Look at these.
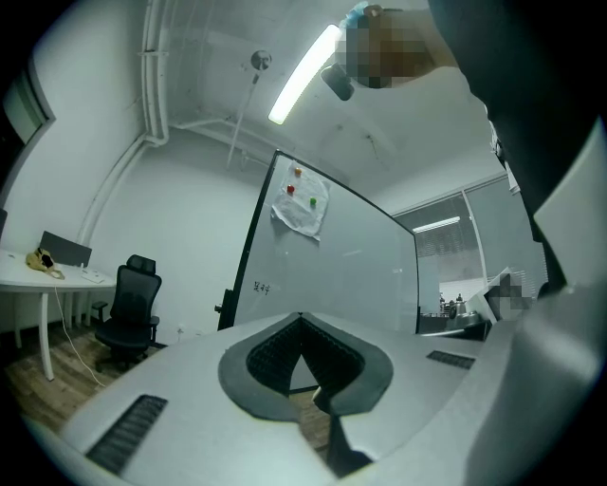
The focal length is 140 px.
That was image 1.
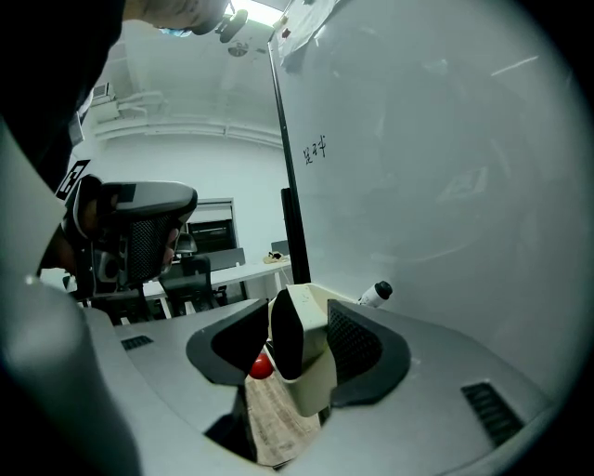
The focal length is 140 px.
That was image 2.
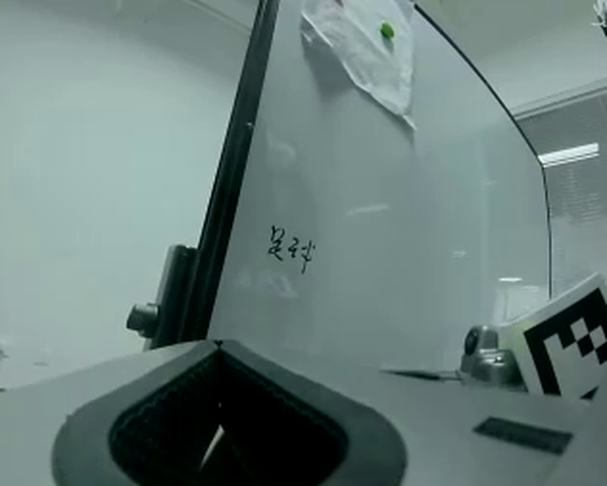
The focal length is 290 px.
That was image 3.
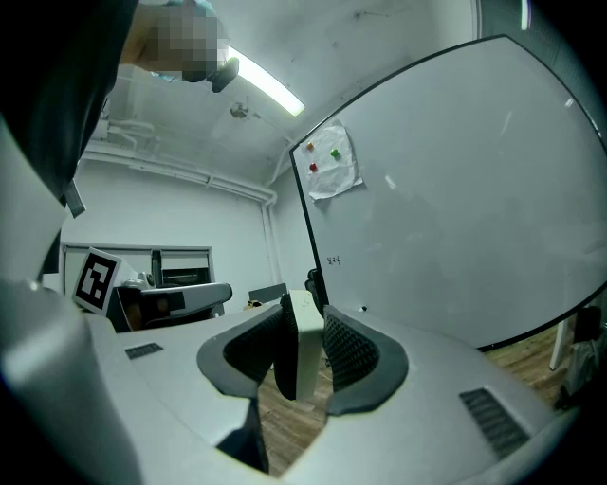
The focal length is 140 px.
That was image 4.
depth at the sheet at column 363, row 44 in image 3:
34cm
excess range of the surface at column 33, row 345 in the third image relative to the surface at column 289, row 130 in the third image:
90cm
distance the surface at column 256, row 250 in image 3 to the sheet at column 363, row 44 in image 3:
31cm
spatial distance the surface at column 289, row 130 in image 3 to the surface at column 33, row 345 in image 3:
185cm
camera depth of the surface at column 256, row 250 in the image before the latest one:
23cm
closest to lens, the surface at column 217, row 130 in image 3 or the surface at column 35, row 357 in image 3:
the surface at column 35, row 357 in image 3
